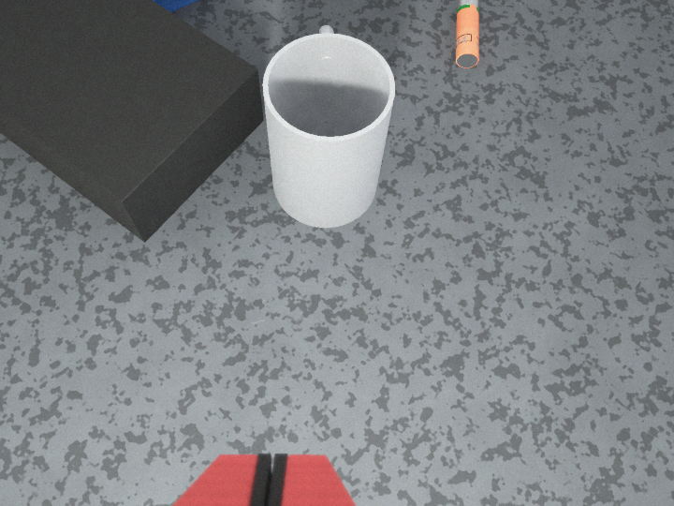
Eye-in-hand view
* **pixel <652, 466> depth estimate:** 16.2 inches
* **greater camera distance (the box seen at <123, 101>, the battery seen at <467, 33>):** The battery
* **the mug seen at <327, 105> distance from pixel <652, 466>:** 12.7 inches
* **farther item, pixel <501, 45> vs pixel <137, 252>:** Pixel <501, 45>
